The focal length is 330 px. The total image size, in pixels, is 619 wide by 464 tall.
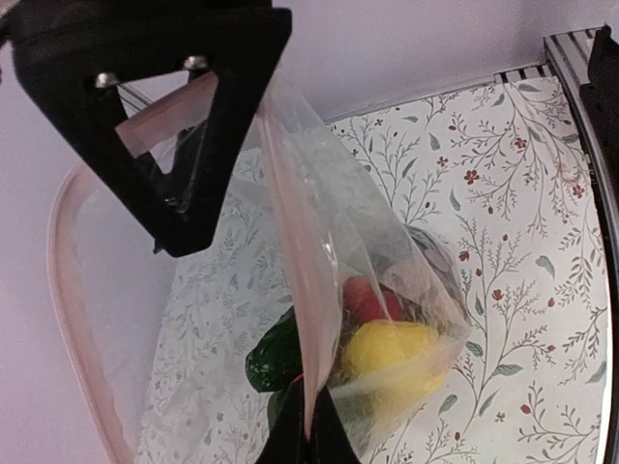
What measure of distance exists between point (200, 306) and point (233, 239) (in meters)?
0.134

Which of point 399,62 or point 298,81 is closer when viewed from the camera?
point 399,62

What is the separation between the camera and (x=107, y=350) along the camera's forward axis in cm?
52.0

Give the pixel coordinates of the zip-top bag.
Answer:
(387,261)

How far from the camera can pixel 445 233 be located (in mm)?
347

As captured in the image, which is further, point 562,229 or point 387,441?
point 387,441

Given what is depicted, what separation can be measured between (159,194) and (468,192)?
1.140ft

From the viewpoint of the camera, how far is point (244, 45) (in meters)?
0.067

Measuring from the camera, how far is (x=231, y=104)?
0.078 metres

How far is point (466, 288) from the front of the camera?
309 millimetres

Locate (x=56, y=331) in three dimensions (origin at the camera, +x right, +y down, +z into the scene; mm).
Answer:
(-440, 182, 446)

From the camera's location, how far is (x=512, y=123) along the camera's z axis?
1.123ft

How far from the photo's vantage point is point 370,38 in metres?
0.429

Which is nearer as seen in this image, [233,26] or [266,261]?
[233,26]

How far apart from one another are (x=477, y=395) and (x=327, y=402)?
0.265 metres

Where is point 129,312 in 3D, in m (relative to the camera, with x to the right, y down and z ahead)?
(-0.349, 0.168, 0.571)

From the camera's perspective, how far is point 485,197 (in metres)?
0.333

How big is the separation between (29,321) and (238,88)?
0.596 m
